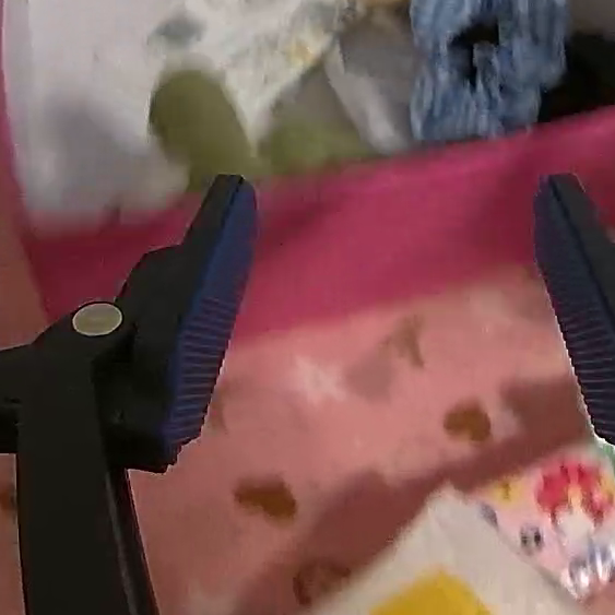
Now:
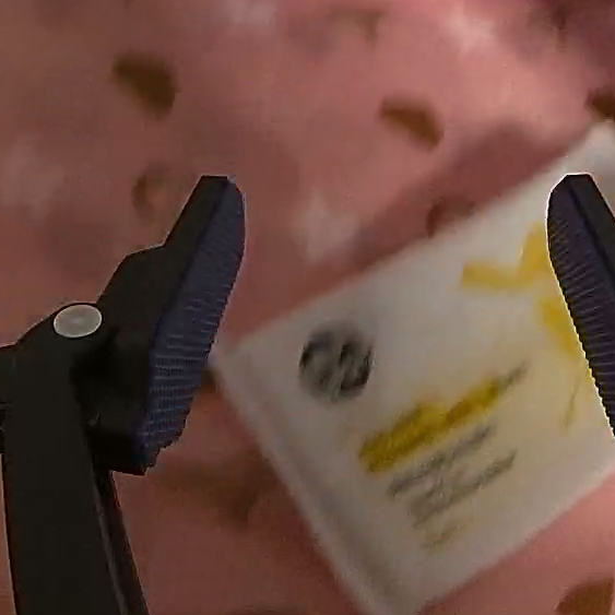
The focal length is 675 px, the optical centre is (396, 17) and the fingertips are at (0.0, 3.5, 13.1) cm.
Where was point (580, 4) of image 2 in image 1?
[433, 311]
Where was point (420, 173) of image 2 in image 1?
[282, 545]
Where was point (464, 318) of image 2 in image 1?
out of view
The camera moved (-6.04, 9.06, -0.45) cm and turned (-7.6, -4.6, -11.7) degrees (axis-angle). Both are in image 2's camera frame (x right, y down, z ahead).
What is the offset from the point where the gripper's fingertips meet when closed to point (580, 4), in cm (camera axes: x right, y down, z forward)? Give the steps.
Match in image 1: (433, 311)
Lens distortion: too large to triangulate
Depth ≈ 27.1 cm
Right of the camera ≈ 7.6 cm
Down from the camera ≈ -0.5 cm
From the fingertips = (right, down, depth) − fingertips = (7.6, -0.5, 27.1) − (0.0, 3.5, 13.1) = (7.6, -4.0, 14.0) cm
Between the fingers? no
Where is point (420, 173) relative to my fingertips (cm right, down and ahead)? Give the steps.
Match in image 1: (282, 545)
Lens distortion: too large to triangulate
Depth ≈ 19.3 cm
Right of the camera = (x − centre x) × depth ÷ focal length = (420 − 396) × 19.3 ÷ 675 = 0.7 cm
Down from the camera = (y − centre y) × depth ÷ focal length = (173 − 17) × 19.3 ÷ 675 = 4.5 cm
From the fingertips = (right, down, depth) − fingertips = (0.7, 4.5, 19.3) − (0.0, 3.5, 13.1) = (0.7, 1.0, 6.2) cm
Between the fingers? no
